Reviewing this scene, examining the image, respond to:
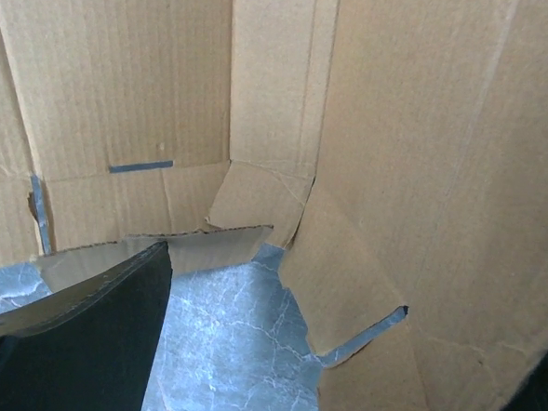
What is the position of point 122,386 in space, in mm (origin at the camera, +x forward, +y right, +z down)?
(106, -39, 47)

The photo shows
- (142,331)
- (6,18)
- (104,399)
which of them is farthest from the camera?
(6,18)

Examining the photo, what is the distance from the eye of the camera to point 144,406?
203 mm

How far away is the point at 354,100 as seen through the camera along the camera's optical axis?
141 mm

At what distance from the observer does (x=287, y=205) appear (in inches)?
7.50

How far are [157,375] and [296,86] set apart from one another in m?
0.156

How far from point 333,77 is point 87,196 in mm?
121

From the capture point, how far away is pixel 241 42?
17.6 centimetres

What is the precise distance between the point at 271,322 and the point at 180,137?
0.099m

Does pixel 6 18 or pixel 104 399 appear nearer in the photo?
pixel 104 399

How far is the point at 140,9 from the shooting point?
6.31 inches

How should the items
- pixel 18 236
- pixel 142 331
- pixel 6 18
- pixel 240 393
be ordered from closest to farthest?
pixel 142 331
pixel 6 18
pixel 18 236
pixel 240 393

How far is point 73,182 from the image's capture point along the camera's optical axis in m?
0.182

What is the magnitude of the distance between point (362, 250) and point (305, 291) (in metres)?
0.042

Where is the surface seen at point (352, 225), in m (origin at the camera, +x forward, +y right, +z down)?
(0.146, 0.029, 0.007)

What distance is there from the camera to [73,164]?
18.0 cm

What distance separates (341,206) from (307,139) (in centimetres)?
4.0

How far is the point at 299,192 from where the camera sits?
0.189 meters

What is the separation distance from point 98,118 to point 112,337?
0.356ft

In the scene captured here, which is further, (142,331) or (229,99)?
(229,99)

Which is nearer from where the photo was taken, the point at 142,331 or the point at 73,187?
the point at 142,331

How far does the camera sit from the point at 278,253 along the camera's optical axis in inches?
7.92

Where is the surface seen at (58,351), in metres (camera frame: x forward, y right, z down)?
(0.077, -0.041, 0.028)
